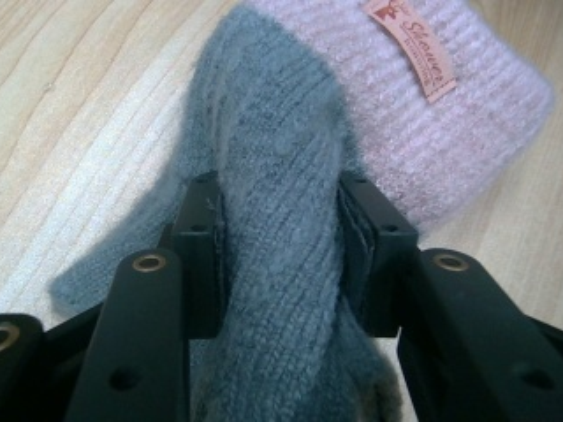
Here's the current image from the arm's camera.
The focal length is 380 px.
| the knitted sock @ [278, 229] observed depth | 8.4 centimeters |
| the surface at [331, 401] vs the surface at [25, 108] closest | the surface at [331, 401] |
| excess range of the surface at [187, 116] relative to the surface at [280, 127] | 3.9 centimeters |
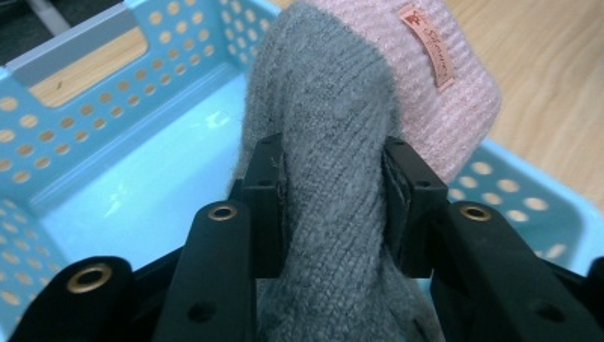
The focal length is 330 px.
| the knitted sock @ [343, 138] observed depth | 9.1 centimeters |
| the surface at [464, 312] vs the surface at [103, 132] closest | the surface at [464, 312] |
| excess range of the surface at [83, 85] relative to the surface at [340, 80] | 20.1 centimeters |
